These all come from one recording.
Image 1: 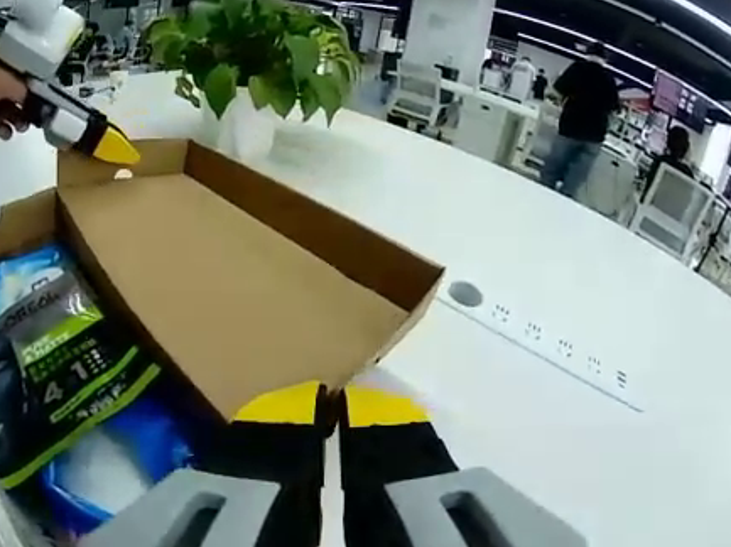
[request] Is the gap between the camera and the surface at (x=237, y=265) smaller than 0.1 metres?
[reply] no
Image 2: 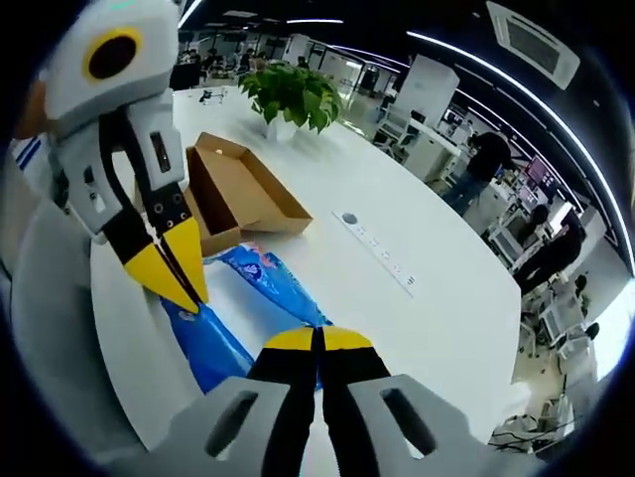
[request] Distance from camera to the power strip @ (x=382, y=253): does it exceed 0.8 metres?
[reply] no
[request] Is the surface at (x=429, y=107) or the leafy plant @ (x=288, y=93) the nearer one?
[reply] the leafy plant @ (x=288, y=93)
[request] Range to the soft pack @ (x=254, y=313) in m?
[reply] approximately 0.12 metres
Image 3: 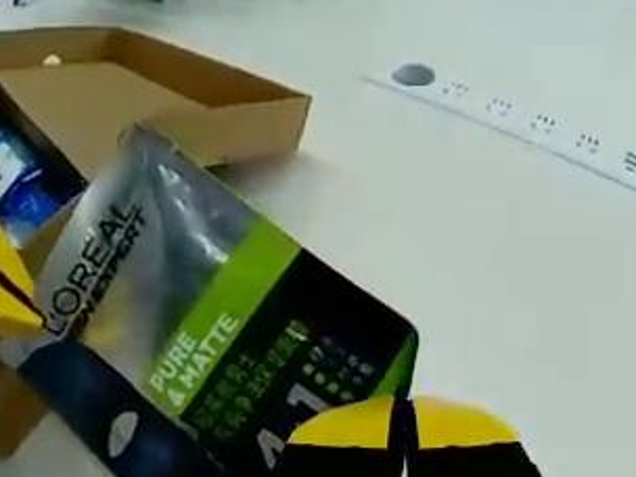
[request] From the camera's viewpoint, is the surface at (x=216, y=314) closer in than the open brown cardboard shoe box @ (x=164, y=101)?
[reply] yes
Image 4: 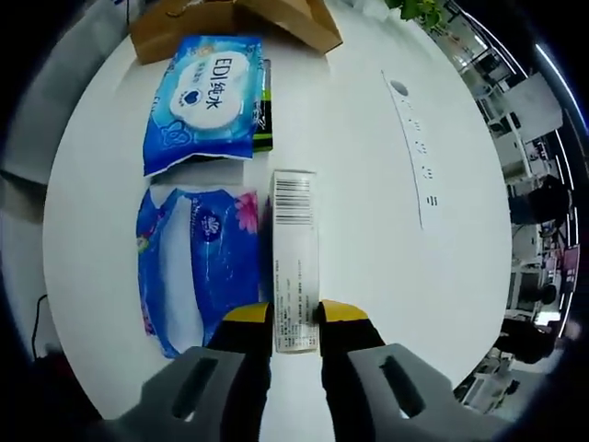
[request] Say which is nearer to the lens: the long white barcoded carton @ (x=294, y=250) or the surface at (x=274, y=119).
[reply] the long white barcoded carton @ (x=294, y=250)
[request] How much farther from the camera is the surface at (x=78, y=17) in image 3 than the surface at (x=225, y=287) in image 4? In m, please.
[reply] 0.53 metres
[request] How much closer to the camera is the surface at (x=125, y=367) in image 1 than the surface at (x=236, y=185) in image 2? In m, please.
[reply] 0.24 metres
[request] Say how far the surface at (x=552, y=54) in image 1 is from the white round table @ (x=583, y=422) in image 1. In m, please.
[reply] approximately 6.77 metres
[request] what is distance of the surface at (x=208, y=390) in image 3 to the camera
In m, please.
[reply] approximately 0.15 metres
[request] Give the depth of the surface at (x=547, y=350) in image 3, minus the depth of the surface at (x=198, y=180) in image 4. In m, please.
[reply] 0.04 metres
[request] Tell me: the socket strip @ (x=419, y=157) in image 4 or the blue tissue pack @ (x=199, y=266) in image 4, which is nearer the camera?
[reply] the blue tissue pack
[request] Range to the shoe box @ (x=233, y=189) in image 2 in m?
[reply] approximately 0.37 metres
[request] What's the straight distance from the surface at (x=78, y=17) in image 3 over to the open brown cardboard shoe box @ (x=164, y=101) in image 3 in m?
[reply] approximately 0.50 metres
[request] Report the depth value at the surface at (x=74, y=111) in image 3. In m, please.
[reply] approximately 0.27 metres
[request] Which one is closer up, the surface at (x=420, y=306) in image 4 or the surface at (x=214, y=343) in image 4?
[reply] the surface at (x=214, y=343) in image 4
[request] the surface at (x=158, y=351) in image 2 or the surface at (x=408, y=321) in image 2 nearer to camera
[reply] the surface at (x=158, y=351) in image 2
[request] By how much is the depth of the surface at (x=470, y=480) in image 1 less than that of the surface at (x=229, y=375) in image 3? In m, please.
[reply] 0.09 metres
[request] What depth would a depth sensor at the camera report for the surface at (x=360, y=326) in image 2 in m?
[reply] approximately 0.33 metres
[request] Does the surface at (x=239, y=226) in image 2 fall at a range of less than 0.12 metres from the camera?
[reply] no
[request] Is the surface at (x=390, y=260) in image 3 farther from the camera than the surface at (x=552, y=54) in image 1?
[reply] no
